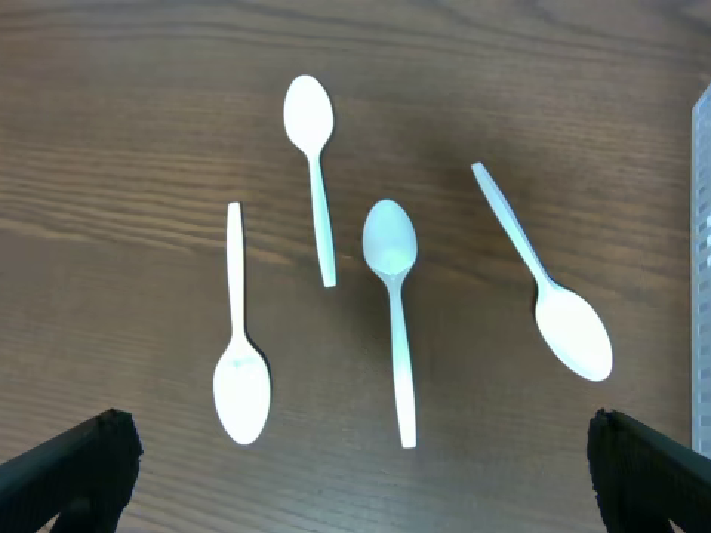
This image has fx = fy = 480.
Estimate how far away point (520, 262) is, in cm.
32.6
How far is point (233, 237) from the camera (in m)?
0.352
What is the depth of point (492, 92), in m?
0.372
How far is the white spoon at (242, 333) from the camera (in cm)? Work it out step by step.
Physical size ≈ 15.6 cm
Endpoints: (242, 219), (242, 443)
Apparent size = 443 - 219 = 224 px
Distance from the camera = focal length · physical size / apparent size = 480 · 15.6 / 224 = 33.4 cm
